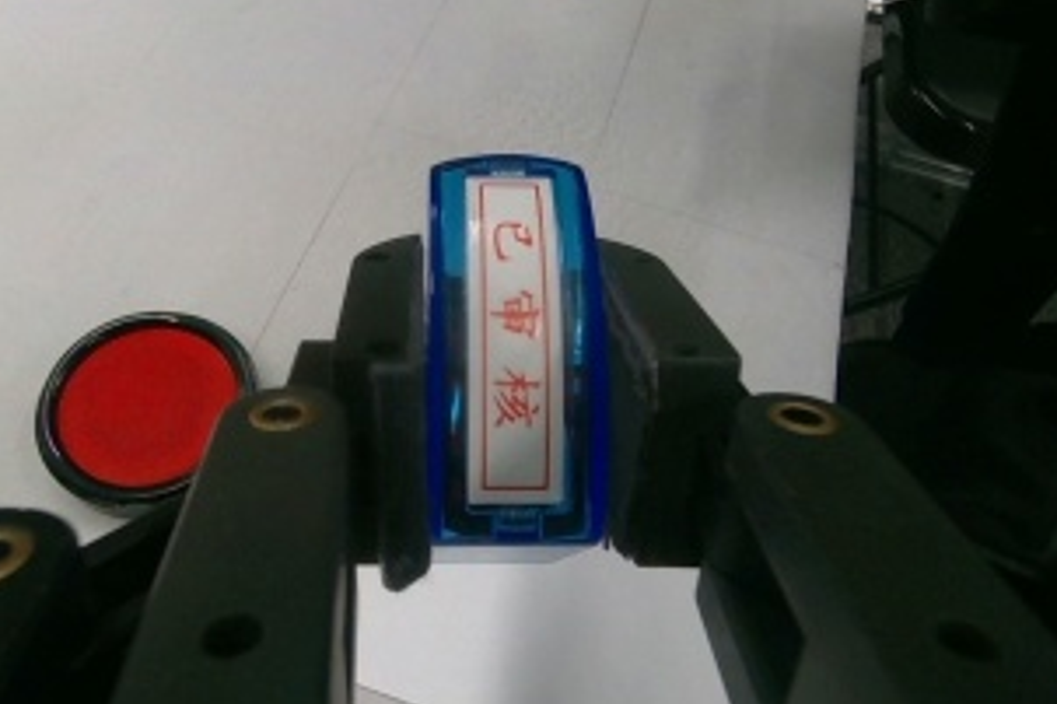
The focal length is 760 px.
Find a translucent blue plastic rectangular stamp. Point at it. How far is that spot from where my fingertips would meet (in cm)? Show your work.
Where the fingertips would meet: pixel (481, 342), depth: about 10.8 cm
Translucent blue plastic rectangular stamp: pixel (516, 344), depth: about 10.0 cm
Forward = object depth - fingertip depth = 10.0 - 10.8 = -0.8 cm
Right of the fingertips: about 0.4 cm
Down from the fingertips: about 0.1 cm
Distance = sqrt(forward^2 + right^2 + down^2) = sqrt((-0.8)^2 + 0.4^2 + 0.1^2) = 0.9 cm
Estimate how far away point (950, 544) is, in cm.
6.2
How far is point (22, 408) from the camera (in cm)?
24.9
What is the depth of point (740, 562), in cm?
8.1
